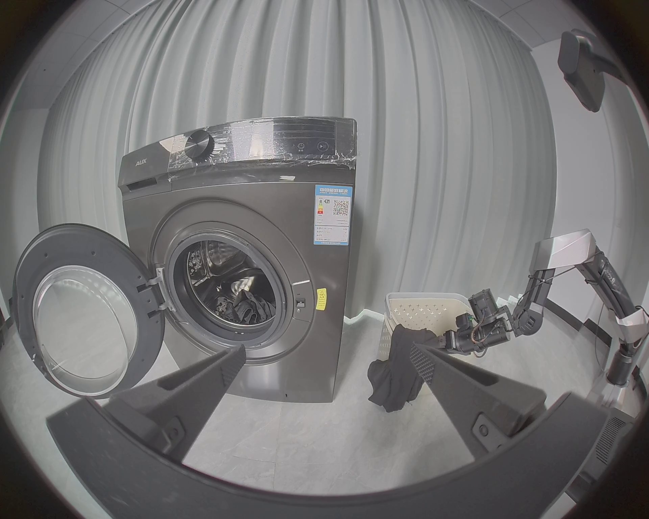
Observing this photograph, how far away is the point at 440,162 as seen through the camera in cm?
75.7

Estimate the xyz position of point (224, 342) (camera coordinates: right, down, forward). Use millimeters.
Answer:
(-286, 237, 434)

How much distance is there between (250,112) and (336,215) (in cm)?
80.9

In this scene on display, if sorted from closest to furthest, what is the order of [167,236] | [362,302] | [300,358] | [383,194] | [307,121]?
[307,121]
[167,236]
[300,358]
[383,194]
[362,302]

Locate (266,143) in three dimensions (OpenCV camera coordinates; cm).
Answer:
(-10.3, -20.7, 26.8)

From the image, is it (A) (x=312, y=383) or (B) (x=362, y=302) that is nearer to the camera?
(A) (x=312, y=383)

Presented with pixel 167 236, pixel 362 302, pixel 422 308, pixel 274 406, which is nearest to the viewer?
pixel 167 236

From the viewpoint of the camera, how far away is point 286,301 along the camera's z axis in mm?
390

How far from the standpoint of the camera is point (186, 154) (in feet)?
0.862

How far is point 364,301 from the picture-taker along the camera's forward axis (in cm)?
107.4

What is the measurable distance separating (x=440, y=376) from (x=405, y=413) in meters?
0.718

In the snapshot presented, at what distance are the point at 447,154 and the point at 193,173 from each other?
1.121 m

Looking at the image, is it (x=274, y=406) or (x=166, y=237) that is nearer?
(x=166, y=237)

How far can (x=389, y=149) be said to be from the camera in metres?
0.787

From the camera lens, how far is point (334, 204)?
0.313 m

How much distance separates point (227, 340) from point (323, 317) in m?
0.294

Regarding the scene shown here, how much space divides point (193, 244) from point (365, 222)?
725 millimetres

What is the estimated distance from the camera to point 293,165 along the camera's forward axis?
0.282 m

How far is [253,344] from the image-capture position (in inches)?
16.99

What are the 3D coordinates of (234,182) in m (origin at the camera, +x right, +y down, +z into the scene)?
(-0.168, -0.145, 0.291)

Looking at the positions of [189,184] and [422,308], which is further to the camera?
[422,308]

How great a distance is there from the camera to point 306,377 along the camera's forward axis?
1.561 ft

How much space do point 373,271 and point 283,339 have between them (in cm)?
73.8
